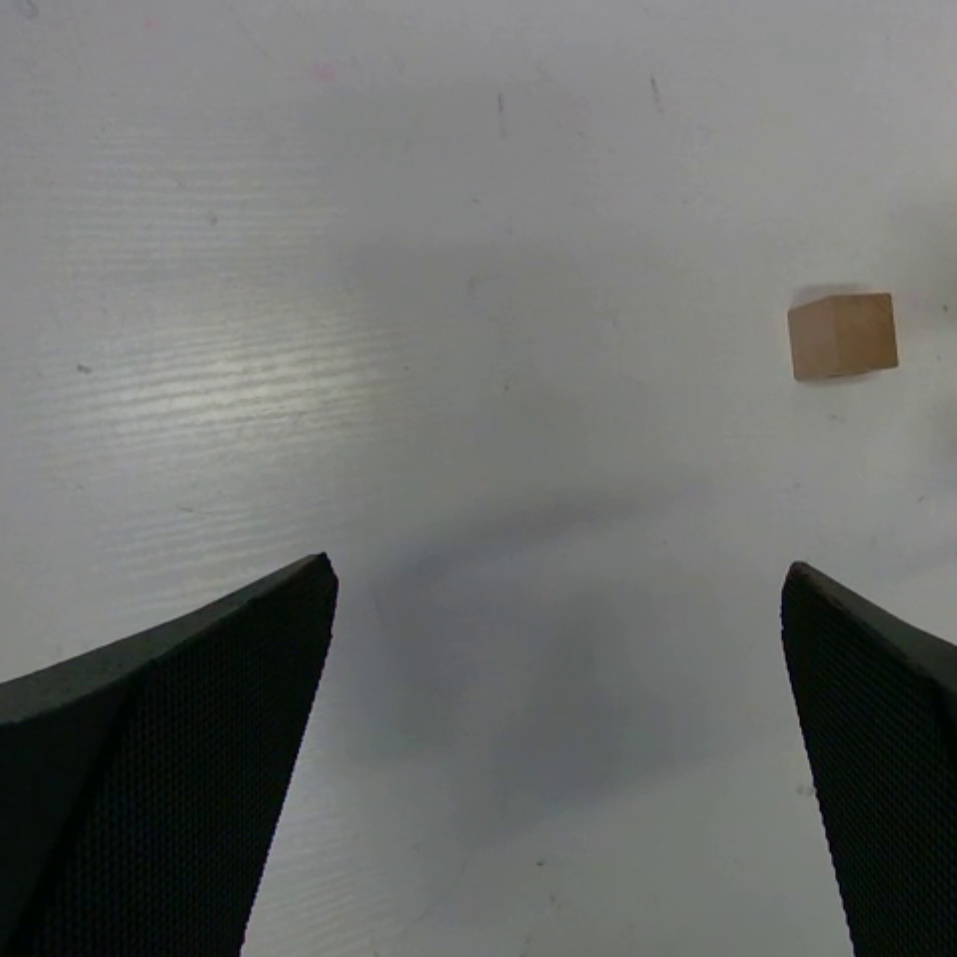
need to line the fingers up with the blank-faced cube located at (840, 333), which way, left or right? right
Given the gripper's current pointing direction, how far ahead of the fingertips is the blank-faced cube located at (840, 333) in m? 0.156 m
